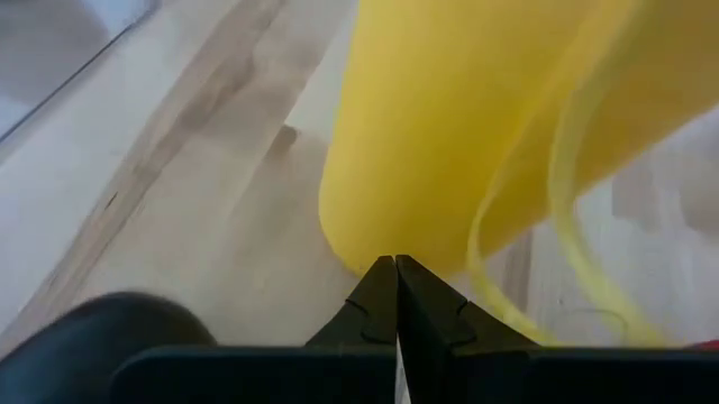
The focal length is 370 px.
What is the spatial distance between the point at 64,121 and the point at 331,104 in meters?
0.116

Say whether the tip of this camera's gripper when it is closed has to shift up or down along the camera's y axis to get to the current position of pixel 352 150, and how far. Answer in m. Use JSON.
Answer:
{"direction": "up", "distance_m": 0.035}

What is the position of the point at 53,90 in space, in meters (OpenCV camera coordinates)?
(-0.135, -0.050, 0.157)

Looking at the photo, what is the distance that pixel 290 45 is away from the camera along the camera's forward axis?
0.199m

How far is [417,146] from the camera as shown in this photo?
0.089 meters

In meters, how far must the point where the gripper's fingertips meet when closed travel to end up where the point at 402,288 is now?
0.024

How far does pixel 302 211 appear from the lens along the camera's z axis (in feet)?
0.510

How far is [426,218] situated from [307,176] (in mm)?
74

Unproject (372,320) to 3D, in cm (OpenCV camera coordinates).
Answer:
(0.2, 2.1, 6.6)

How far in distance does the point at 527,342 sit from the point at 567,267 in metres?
0.129

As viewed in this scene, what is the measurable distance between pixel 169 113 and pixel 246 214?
62mm

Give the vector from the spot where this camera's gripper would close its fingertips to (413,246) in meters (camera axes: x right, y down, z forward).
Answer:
(0.007, -0.006, 0.009)

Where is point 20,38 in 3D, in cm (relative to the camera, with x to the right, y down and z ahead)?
(-15.7, -7.7, 16.6)

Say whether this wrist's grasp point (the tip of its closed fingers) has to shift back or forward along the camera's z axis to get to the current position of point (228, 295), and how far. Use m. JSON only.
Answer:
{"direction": "forward", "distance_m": 0.024}

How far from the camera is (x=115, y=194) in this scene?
0.466 ft

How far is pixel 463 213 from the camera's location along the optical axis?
0.328ft

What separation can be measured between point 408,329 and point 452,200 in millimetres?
35

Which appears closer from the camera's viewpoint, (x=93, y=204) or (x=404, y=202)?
(x=404, y=202)

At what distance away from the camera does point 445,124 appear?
0.081m

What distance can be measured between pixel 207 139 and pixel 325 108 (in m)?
0.058

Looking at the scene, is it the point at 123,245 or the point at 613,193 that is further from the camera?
the point at 613,193

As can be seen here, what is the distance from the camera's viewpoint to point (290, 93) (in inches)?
7.22

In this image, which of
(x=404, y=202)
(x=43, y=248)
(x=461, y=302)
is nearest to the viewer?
(x=461, y=302)

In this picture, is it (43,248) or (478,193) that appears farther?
(43,248)

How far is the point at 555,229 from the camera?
0.573 feet

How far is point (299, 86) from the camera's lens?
0.187 meters

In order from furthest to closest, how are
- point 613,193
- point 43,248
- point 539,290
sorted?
point 613,193 > point 539,290 > point 43,248
